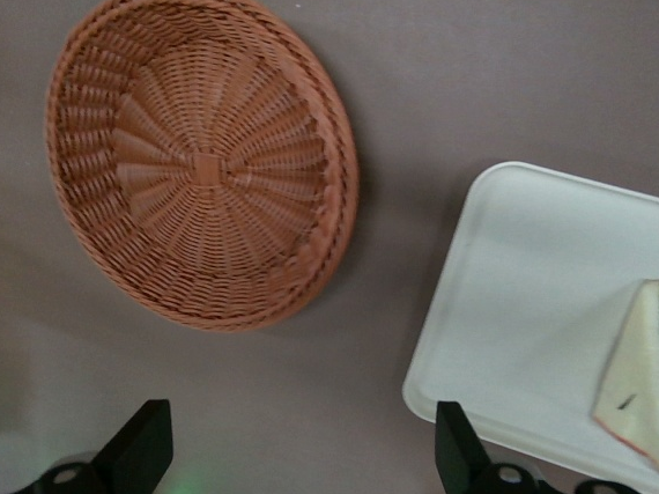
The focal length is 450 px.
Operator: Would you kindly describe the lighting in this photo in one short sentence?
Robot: The lighting is soft and rather dim, with gentle shadows on the surface.
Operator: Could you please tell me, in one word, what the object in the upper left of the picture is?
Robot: Basket
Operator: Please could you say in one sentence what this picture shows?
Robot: The picture shows a round woven basket and a white tray holding a pale wedge-shaped item on a grey surface, with two black gripper fingers at the bottom edge.
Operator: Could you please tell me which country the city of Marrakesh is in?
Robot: Marrakesh is in Morocco.
Operator: Guess how far the tray near (x=523, y=292) is from the lens. Measure in mm.
Robot: 390 millimeters
